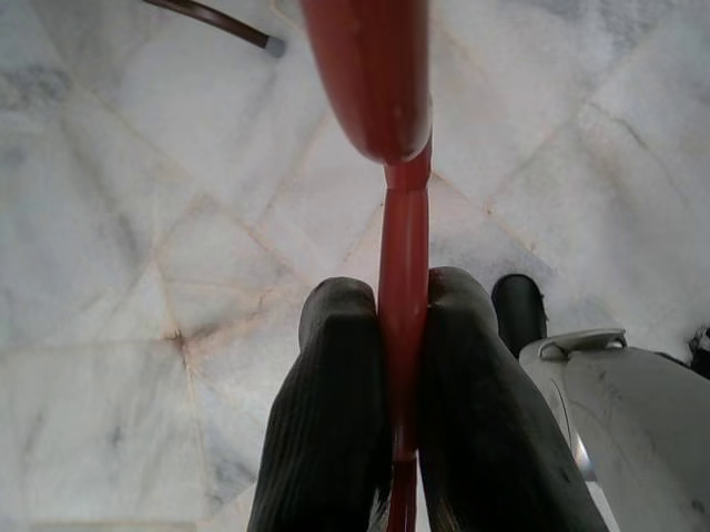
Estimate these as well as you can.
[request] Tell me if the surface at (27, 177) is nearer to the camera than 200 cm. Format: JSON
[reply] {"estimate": true}
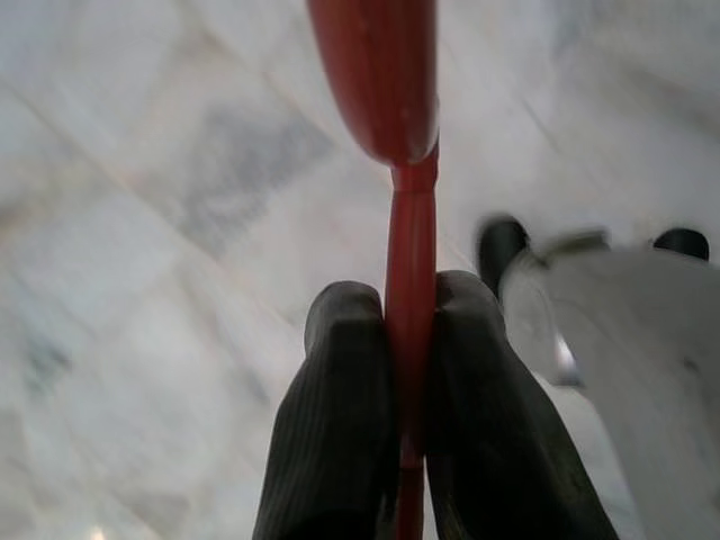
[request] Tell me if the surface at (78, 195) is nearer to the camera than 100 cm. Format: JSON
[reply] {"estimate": true}
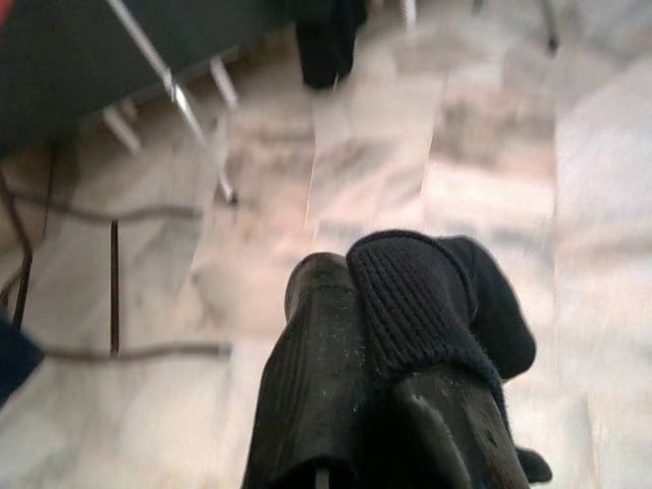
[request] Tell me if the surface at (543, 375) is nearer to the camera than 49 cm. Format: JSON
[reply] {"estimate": false}
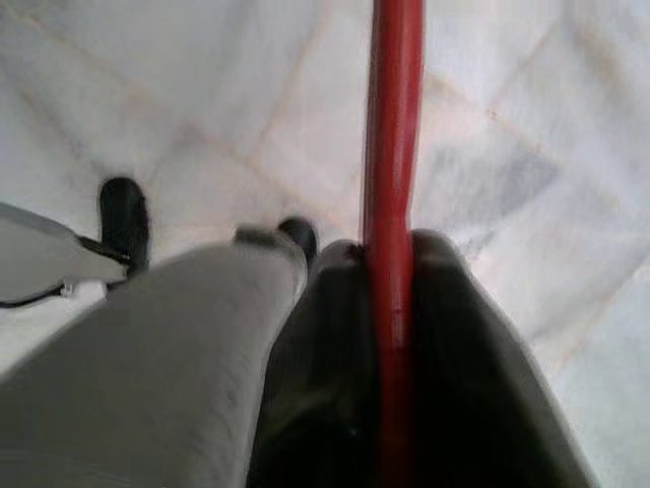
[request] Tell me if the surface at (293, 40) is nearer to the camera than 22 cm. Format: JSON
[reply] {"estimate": false}
